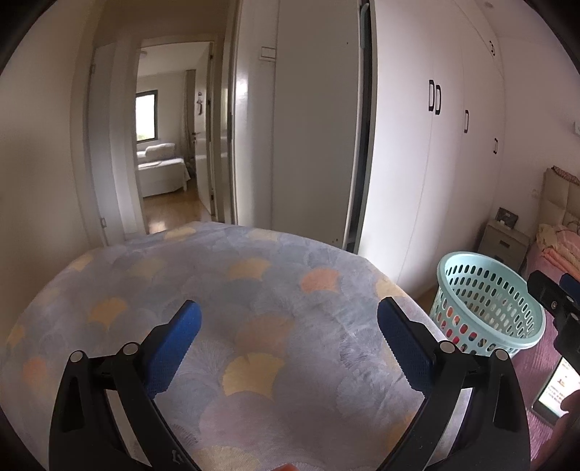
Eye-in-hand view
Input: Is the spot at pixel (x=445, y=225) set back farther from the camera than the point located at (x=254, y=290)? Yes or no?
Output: Yes.
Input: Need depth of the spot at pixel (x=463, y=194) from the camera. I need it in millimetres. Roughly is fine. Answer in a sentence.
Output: Seen from the camera, the spot at pixel (x=463, y=194) lies at a depth of 970 mm.
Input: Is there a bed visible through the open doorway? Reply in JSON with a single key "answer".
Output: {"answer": "yes"}
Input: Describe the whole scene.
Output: The photo shows the inside of a home, with a grey surface patterned with pale orange shell-like shapes in front of the black gripper fingers. Tall white cupboards with dark handles stand behind it, and a round, pale green basket with holes sits on the right beside pinkish bedding. On the left, an open doorway leads to another room with a window.
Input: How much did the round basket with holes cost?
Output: The photo doesn't show what the basket cost, so I can't tell.
